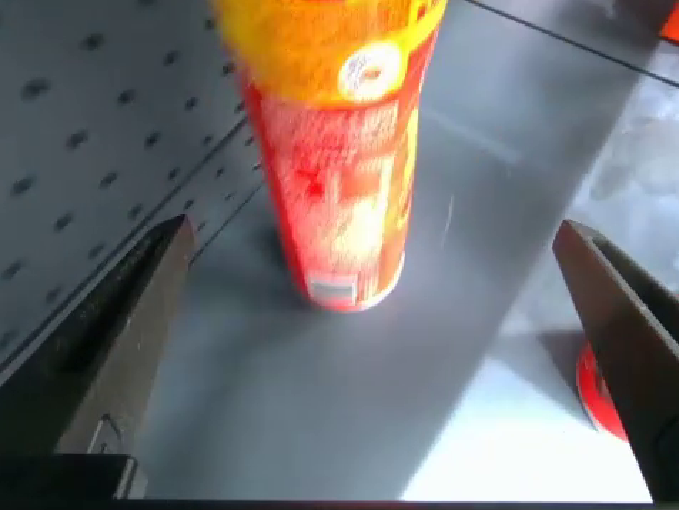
What distance is pixel (424, 20) from the camera at?
approx. 105mm
Farther one, pixel (514, 405) or the back can @ (337, 183)?
pixel (514, 405)
Can you tell how far pixel (143, 199) is from the camera?
approx. 210mm
Now find how far the back can @ (337, 183) is from pixel (424, 20).
approx. 52mm
